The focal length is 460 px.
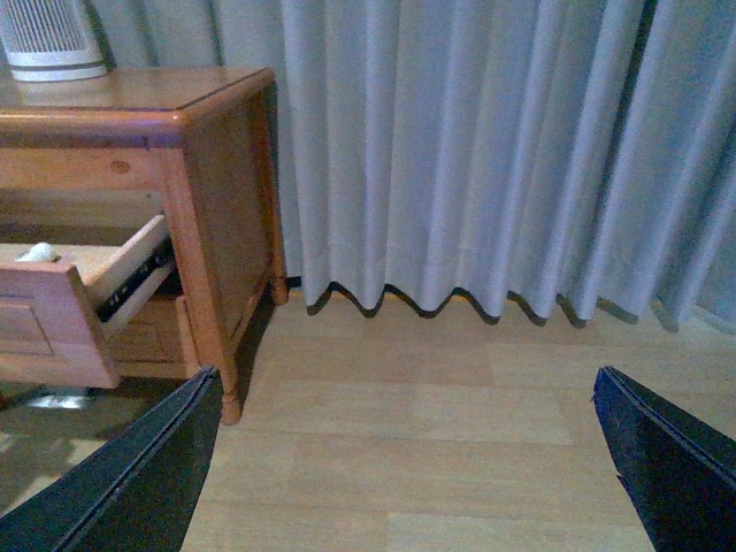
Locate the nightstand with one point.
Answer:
(173, 99)

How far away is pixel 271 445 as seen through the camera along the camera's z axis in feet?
2.408

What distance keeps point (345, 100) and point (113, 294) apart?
0.518 metres

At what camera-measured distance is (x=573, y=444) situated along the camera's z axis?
2.411 ft

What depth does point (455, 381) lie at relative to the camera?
862 mm

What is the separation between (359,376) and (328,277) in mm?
245

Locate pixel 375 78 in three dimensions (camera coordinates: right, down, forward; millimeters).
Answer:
(12, -337, 759)

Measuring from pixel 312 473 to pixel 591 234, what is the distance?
66.8cm

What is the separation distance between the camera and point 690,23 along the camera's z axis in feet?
2.252

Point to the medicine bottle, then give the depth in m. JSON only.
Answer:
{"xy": [38, 252], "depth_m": 0.537}

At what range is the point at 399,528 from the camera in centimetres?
61.6

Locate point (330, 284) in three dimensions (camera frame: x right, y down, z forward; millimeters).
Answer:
(-89, 7, 1085)

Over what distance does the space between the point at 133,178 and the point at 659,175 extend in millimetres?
851

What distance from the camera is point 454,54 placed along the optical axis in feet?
2.411

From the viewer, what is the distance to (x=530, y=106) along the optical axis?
2.509ft

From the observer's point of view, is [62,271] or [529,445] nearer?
[62,271]

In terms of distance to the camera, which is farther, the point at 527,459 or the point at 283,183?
the point at 283,183

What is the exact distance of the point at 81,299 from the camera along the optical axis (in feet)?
1.286

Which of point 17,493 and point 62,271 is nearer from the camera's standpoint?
point 62,271
